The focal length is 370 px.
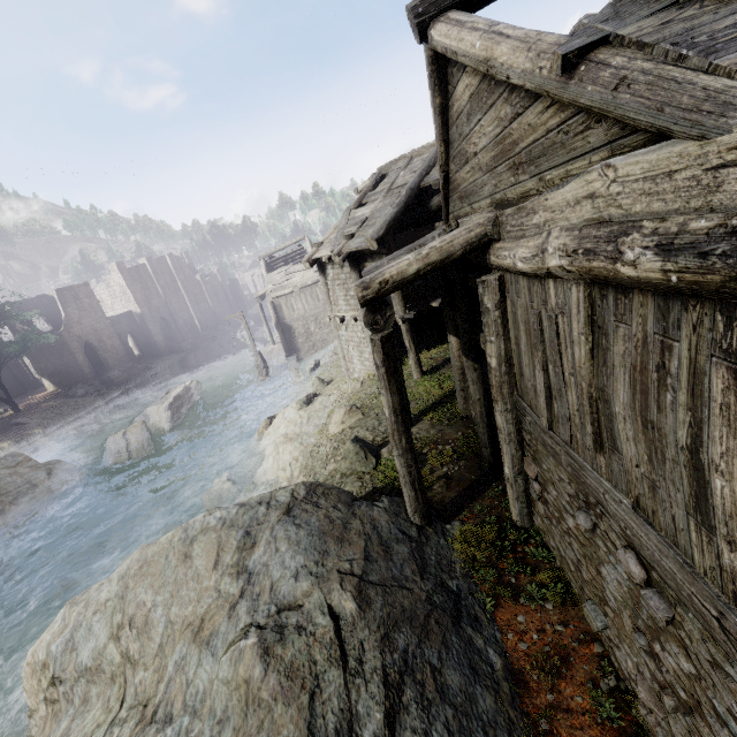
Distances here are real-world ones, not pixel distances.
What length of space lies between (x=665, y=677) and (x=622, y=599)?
0.69 m

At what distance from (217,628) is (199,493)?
1219 cm

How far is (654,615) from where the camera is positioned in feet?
10.6

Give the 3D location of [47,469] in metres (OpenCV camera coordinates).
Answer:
(-17.80, 5.59, 20.45)

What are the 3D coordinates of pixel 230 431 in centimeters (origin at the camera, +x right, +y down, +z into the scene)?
(-817, 373, 2188)

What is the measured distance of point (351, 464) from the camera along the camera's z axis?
1038 cm

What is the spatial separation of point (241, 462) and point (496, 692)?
47.7ft

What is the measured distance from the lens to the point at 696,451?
7.70 feet

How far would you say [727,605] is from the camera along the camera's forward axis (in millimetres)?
2434

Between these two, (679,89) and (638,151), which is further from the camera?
(638,151)

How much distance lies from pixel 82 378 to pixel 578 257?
161 ft

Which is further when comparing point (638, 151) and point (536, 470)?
point (536, 470)

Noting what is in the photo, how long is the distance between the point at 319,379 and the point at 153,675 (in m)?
16.3

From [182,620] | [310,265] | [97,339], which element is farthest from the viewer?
[97,339]

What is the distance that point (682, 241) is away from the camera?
2035 millimetres

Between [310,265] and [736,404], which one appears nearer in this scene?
[736,404]

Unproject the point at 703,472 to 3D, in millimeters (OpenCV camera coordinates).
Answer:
(2124, 662, 2340)

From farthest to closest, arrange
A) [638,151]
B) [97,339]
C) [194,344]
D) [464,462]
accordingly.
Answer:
[194,344] > [97,339] > [464,462] > [638,151]

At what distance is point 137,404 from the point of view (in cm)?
3422

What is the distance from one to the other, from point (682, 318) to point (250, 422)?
2181 cm

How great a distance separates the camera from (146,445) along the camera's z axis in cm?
2344

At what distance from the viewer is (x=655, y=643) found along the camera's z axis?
355 cm

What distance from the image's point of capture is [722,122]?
1.80 metres
